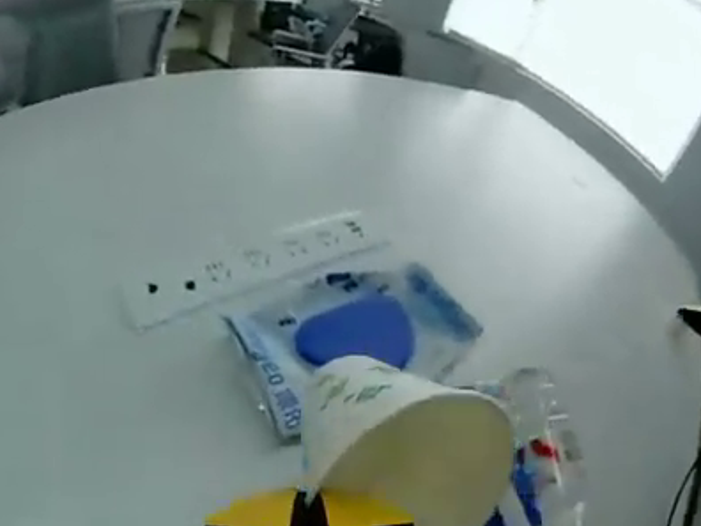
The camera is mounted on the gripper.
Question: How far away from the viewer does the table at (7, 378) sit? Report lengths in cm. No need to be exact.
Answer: 20

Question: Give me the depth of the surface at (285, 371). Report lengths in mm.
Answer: 256

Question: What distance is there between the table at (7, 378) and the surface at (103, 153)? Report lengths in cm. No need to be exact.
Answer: 34

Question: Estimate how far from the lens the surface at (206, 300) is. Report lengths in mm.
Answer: 302

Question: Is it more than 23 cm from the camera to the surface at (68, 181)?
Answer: yes

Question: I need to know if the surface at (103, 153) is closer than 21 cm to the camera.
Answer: no

